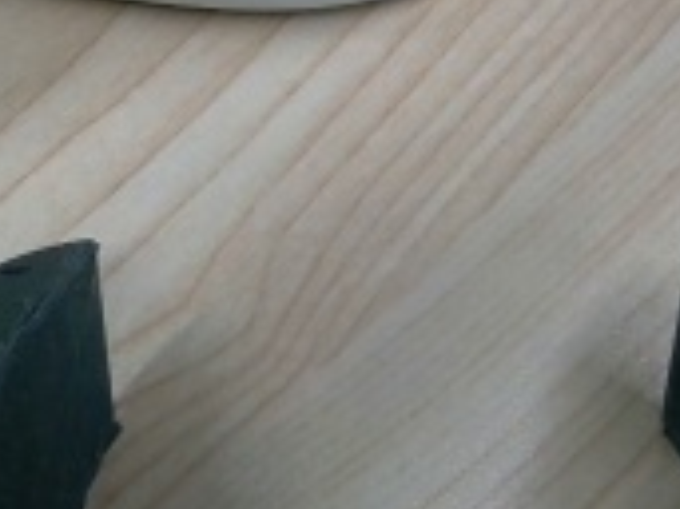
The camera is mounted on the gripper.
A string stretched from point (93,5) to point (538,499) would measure 98 mm.
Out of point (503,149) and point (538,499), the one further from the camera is point (503,149).
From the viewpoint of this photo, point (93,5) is 136 mm away.
